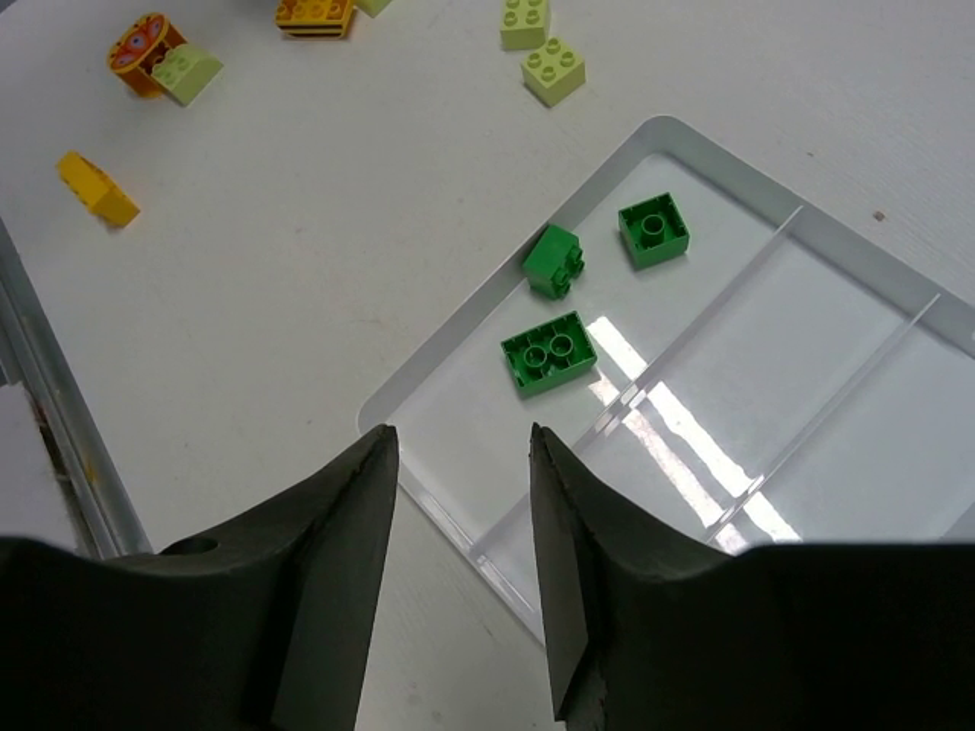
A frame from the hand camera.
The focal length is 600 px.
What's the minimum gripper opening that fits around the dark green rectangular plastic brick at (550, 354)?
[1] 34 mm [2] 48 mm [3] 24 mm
[2] 48 mm
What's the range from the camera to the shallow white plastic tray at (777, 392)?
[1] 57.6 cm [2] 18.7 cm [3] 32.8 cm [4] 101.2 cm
[3] 32.8 cm
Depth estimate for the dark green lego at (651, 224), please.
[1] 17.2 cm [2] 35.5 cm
[2] 35.5 cm
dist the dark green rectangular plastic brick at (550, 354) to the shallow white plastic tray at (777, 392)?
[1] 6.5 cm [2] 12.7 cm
[2] 12.7 cm
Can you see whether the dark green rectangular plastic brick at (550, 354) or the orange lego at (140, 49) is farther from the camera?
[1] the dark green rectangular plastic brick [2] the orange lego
[2] the orange lego
